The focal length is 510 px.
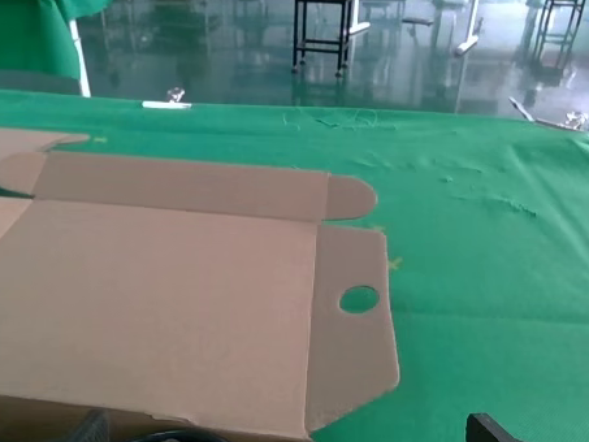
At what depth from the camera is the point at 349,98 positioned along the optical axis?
2.656 metres

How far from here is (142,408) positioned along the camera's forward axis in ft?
0.850

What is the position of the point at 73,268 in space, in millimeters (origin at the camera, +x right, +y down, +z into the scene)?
(-147, 32, 333)

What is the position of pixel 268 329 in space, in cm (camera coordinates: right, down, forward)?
(-1.6, 6.5, 30.6)

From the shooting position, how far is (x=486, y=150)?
638mm

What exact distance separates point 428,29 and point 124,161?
147.50 inches

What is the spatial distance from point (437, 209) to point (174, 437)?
35.7 centimetres

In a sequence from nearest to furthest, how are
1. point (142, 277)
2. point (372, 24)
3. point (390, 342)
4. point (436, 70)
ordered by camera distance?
point (390, 342)
point (142, 277)
point (436, 70)
point (372, 24)

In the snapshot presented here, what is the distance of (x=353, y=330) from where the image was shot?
31.0 centimetres

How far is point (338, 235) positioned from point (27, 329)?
0.702 ft

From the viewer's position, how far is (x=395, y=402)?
0.332m

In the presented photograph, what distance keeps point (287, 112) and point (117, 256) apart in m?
0.430

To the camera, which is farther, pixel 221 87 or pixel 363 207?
pixel 221 87

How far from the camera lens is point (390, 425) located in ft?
1.042

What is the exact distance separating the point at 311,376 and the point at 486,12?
4509 mm

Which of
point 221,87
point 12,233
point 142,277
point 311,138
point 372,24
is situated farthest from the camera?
point 372,24

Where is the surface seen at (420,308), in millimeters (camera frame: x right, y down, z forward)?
(98, 69, 403)

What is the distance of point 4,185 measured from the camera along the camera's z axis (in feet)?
1.307

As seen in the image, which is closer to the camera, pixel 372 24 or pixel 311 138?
pixel 311 138

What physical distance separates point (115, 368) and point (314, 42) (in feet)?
9.478

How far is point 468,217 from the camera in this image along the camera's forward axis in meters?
0.511

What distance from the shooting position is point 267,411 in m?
0.265

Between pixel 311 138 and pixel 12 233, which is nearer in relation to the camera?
pixel 12 233
